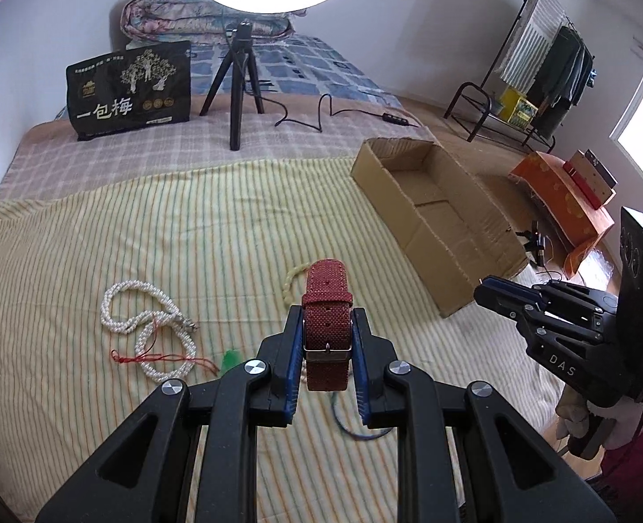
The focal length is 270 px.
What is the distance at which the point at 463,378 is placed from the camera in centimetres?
25.6

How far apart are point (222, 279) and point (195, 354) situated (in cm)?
7.9

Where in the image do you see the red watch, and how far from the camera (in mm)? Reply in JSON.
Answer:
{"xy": [328, 320], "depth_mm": 109}

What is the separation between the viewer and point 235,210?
30.6 centimetres

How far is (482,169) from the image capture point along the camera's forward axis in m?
1.368

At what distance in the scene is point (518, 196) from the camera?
1.345 meters

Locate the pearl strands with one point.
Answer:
(147, 325)

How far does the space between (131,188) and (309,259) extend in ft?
0.821

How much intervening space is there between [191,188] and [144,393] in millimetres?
245

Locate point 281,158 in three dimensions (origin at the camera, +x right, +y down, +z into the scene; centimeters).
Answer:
(-6.0, -15.2, 38.2)

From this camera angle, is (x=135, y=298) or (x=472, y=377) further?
(x=472, y=377)

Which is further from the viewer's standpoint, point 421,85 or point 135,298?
point 421,85

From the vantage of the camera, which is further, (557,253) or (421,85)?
(421,85)

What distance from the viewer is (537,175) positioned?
1.218m

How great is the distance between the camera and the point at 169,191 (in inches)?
11.70

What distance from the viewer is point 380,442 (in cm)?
20.4

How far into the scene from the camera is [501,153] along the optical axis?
1.716m

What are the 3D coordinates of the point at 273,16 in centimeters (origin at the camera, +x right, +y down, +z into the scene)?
(-19.2, -94.7, 72.7)

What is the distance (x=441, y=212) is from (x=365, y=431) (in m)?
0.334

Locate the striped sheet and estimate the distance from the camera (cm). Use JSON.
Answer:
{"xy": [103, 232], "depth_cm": 23.8}
